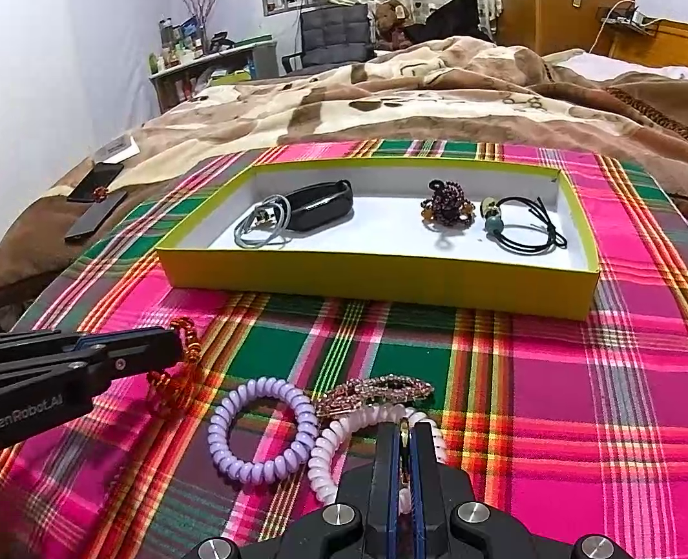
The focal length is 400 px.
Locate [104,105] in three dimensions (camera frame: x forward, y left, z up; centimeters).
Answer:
(176.0, 134.6, 99.6)

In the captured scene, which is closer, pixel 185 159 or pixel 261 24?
pixel 185 159

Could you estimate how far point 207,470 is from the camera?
15.5 cm

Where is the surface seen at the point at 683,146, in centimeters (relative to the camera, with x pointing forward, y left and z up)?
(52.6, -63.1, 29.2)

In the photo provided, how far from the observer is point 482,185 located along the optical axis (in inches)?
12.20

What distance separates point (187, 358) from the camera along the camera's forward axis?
0.202 metres

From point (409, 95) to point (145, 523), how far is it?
1.028 m

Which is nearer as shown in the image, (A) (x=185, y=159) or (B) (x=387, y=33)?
(A) (x=185, y=159)

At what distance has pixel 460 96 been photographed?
3.085 ft

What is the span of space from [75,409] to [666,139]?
921 millimetres

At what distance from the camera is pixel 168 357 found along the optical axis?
7.33 inches

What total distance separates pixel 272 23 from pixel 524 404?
2931 millimetres

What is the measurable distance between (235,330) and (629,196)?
367 mm

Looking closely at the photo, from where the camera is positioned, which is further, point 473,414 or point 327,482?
point 473,414

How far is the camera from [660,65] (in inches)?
43.51

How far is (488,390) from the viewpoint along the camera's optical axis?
0.546 feet

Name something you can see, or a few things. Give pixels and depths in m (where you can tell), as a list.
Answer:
- rhinestone clip (377,390): 0.163 m
- small gold charm (404,435)
- pale pink coil band (338,457)
- lilac coil band (258,432)

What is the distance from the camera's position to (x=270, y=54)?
2321 mm
